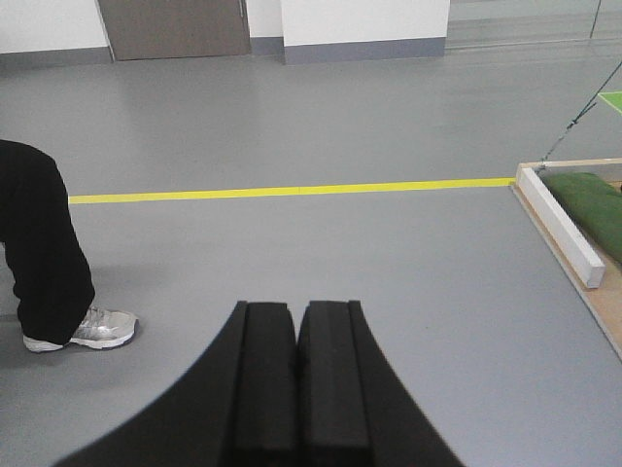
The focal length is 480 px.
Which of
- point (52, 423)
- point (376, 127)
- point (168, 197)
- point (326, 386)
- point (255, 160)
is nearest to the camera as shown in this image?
point (326, 386)

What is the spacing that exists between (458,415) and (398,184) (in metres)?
0.934

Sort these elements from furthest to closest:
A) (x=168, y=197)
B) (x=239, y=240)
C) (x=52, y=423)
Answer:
(x=168, y=197) > (x=239, y=240) > (x=52, y=423)

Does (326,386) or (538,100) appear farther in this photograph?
(538,100)

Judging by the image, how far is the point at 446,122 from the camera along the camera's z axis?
218.3cm

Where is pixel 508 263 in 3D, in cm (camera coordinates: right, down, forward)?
(60.7, 15.2, 140.2)

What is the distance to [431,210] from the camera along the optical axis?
1.640 metres

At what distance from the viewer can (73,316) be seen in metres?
1.181

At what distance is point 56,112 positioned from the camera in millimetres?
2627

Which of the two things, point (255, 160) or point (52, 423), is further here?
point (255, 160)

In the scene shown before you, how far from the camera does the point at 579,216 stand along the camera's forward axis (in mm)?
1454

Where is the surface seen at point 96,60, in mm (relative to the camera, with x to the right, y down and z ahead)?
(-1379, -1021, 3293)

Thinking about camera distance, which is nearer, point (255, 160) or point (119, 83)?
point (255, 160)

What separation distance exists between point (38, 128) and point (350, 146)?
160.5 centimetres

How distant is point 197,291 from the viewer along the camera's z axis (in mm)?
1396

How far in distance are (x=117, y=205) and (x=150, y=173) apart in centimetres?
24.1

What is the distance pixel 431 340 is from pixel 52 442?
89.4 centimetres

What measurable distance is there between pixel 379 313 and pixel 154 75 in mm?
2355

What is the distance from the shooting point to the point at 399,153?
6.507ft

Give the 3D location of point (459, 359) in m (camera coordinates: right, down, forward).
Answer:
(0.378, 0.352, 1.144)

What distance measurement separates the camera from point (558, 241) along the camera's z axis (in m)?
1.416

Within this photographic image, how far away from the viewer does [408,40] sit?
287.2 centimetres

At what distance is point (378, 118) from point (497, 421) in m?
1.539
